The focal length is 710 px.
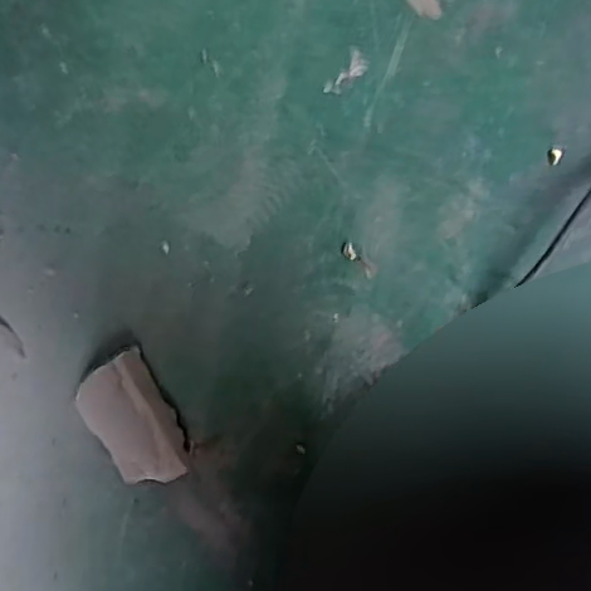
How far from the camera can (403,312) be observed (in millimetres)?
518

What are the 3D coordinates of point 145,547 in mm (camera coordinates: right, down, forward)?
(-120, 201, 567)

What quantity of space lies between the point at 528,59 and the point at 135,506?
17.31 inches

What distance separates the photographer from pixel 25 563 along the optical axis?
0.582 meters

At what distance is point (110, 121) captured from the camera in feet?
1.771

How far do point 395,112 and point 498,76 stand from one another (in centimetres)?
7.4

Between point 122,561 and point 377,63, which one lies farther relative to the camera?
point 122,561

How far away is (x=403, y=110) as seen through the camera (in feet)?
1.672

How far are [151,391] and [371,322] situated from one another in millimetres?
176

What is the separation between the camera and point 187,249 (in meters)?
0.539

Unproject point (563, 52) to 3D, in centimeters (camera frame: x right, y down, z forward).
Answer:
(18.2, -16.5, 48.3)

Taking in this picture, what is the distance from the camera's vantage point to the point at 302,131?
1.708ft

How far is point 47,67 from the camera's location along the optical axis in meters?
0.546

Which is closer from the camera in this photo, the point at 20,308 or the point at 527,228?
the point at 527,228

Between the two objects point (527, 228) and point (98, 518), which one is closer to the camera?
point (527, 228)

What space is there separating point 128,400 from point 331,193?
0.717 ft

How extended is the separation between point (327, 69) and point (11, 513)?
0.426m

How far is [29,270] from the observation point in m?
0.556

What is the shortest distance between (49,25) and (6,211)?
14.2cm

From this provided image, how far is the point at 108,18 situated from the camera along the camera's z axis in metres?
0.534

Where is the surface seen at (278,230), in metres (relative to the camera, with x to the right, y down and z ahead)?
(-0.012, -0.048, 0.528)
